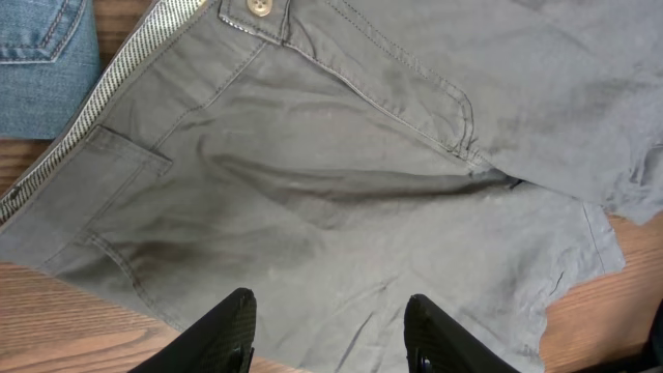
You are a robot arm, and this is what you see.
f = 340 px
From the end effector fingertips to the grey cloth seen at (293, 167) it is 16.6 cm.
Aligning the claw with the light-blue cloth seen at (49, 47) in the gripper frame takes 13.7 cm to the left and 6.2 cm up.
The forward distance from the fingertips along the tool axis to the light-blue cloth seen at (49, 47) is 10.4 cm.
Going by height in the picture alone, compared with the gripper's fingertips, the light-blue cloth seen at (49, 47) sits higher.
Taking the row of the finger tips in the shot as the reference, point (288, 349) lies below it.
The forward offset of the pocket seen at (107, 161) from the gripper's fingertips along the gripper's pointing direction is 12.6 cm.
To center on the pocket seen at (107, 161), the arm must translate left.
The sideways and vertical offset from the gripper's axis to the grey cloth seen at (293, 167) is 2.8 cm to the left and 2.5 cm down.
